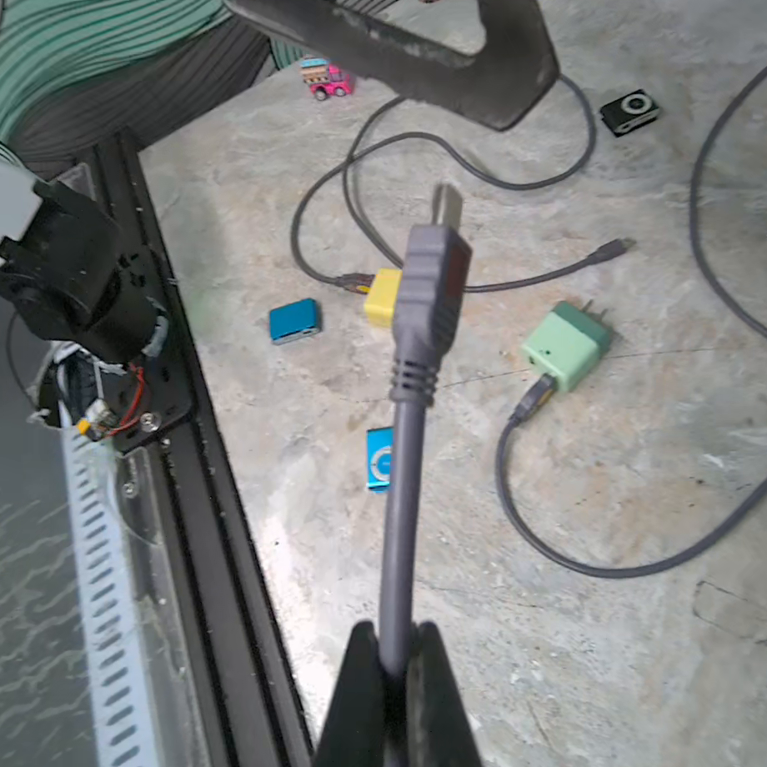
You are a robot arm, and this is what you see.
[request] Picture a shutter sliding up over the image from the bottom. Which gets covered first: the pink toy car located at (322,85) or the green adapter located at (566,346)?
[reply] the green adapter
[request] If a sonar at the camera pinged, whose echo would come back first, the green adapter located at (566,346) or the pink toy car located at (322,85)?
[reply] the green adapter
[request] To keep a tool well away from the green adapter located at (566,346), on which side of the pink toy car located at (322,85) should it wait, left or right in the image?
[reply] left
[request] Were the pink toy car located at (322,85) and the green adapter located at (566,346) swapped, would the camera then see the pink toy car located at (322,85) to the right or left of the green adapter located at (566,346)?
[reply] right
